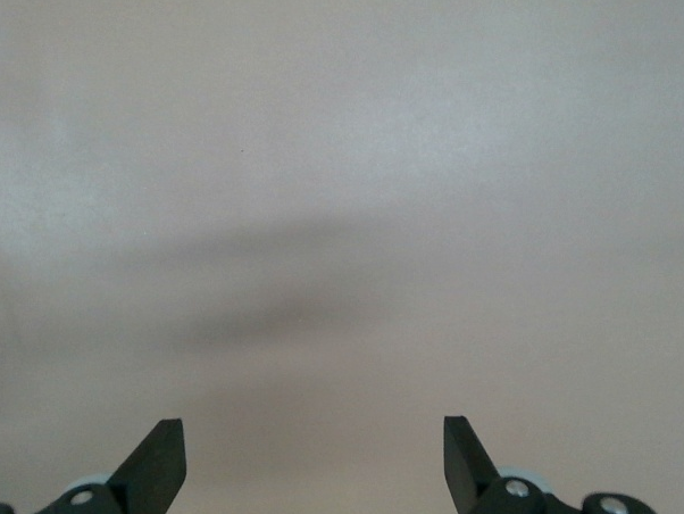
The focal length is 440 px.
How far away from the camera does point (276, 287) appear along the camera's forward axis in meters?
0.548

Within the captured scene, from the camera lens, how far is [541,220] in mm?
517

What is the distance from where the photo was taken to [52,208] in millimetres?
542

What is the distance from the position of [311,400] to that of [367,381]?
0.258ft

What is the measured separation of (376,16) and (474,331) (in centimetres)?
38.4

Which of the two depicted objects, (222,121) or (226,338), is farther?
(226,338)

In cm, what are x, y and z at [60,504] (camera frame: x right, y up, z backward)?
(-6.6, -5.8, -10.1)

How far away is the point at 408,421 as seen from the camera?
1.885 feet

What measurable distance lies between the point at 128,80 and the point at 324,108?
229mm

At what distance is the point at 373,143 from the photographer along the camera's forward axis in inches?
20.07

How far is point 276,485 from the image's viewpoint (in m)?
0.603

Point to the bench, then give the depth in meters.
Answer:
[342, 159], 0.515 meters

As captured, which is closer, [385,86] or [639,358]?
[385,86]

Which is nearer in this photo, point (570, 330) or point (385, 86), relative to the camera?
point (385, 86)

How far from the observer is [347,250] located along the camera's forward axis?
1.755 ft

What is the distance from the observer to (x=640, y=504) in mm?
94

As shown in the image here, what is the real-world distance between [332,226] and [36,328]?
16.24 inches

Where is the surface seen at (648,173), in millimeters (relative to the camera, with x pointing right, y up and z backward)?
(352, 96, -500)
